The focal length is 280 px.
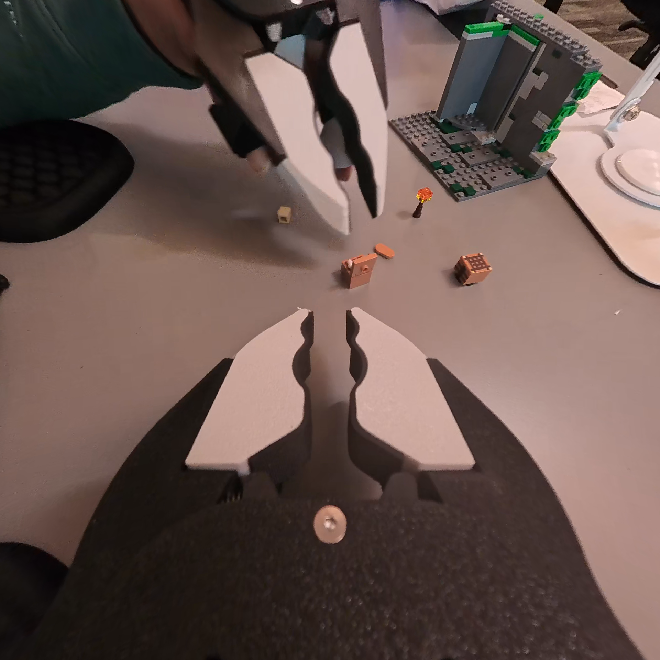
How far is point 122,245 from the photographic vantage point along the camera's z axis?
20.7cm

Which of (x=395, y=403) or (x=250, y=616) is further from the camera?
(x=395, y=403)

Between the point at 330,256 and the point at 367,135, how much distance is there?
78 mm

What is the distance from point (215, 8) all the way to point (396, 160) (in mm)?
186

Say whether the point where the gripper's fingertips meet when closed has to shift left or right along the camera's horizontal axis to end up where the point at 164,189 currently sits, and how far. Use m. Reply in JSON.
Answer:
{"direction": "left", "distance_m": 0.141}

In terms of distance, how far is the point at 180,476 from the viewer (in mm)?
61

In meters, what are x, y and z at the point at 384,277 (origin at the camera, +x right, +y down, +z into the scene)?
(0.040, -0.039, 0.202)

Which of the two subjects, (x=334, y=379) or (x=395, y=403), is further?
(x=334, y=379)

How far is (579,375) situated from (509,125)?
23.2 centimetres

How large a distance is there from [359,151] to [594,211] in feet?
0.716

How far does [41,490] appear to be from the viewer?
5.42 inches

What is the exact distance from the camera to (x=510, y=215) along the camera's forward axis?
0.771ft

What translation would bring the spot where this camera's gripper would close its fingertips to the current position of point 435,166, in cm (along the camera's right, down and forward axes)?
(9.5, -14.0, 10.6)

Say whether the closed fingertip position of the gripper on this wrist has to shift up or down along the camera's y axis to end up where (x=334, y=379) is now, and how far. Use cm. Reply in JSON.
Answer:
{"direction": "down", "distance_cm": 3.8}

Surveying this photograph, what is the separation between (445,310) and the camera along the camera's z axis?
19.2 cm

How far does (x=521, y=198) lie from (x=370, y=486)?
0.876ft

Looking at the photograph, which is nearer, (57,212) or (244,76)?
(244,76)

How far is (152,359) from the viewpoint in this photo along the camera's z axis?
6.67 inches

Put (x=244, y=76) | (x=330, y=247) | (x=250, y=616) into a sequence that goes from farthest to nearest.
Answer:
(x=330, y=247)
(x=244, y=76)
(x=250, y=616)

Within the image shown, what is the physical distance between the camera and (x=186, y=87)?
195 mm

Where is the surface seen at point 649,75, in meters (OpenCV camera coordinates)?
(0.283, -0.225, 0.245)

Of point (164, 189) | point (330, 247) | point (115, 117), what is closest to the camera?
point (330, 247)

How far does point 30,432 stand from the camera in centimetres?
14.9

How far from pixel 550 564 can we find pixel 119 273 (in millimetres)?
252

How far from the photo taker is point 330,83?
5.71 inches

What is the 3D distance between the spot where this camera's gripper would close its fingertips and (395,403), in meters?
0.075

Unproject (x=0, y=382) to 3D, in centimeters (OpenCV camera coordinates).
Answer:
(-19.1, 3.0, 16.0)
